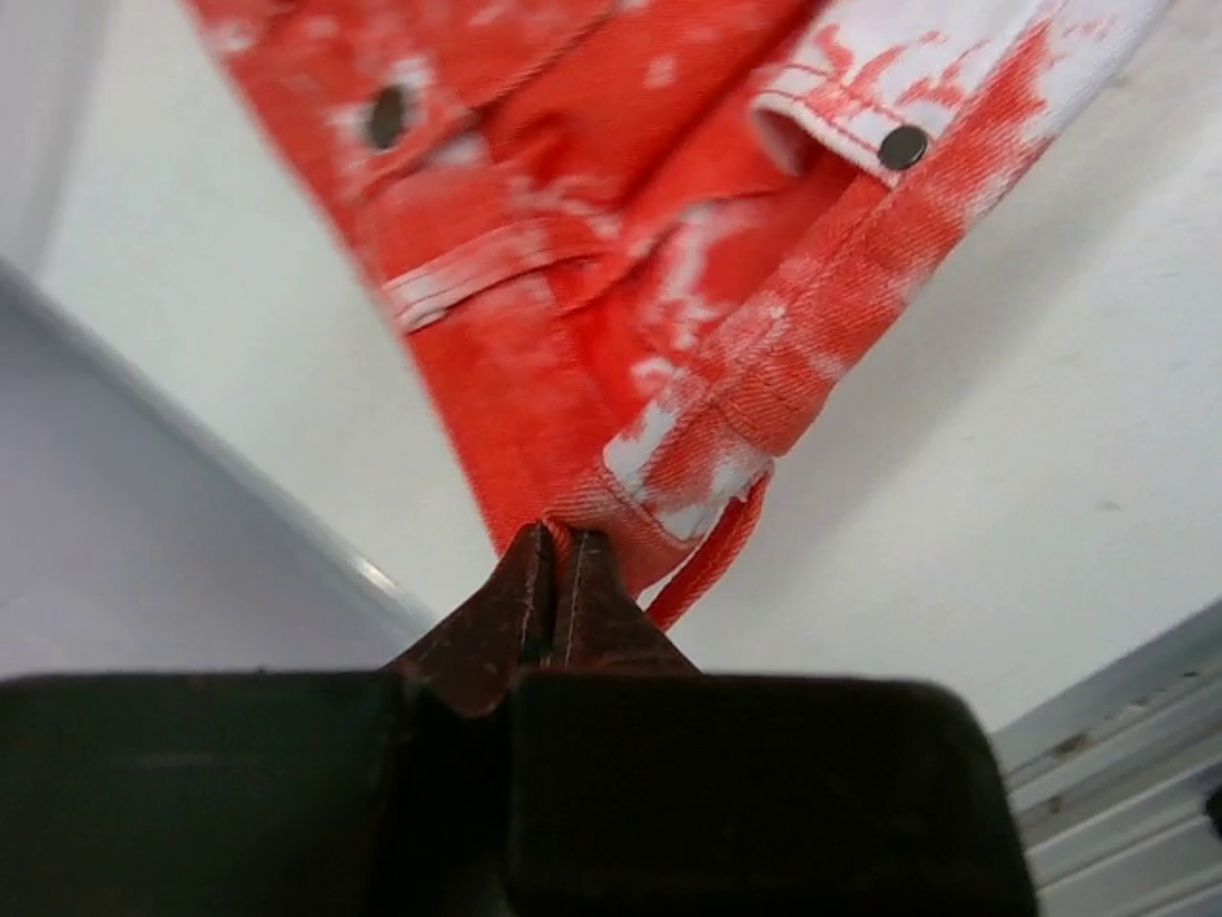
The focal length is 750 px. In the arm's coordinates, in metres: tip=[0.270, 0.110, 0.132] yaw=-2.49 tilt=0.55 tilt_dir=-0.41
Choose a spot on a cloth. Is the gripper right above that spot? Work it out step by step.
Cloth: at (634, 220)
Where the gripper would land: (686, 379)
Error right in the image ≈ -0.010 m
Error up in the image ≈ 0.055 m
Image right, in the arm's axes = (cos(yaw), sin(yaw)) = (cos(-2.49), sin(-2.49)) = (-0.795, -0.606)
Image up, in the arm's axes = (-sin(yaw), cos(yaw)) = (0.606, -0.795)
Move = error right · image right + error up · image up = -0.010 · (-0.795, -0.606) + 0.055 · (0.606, -0.795) = (0.041, -0.038) m
Target = tip + move = (0.270, 0.110) + (0.041, -0.038) = (0.311, 0.072) m
Length of the move = √(0.041² + (-0.038)²) = 0.056 m
Lined up (within 0.02 m)? 0.056 ≥ 0.02, so no
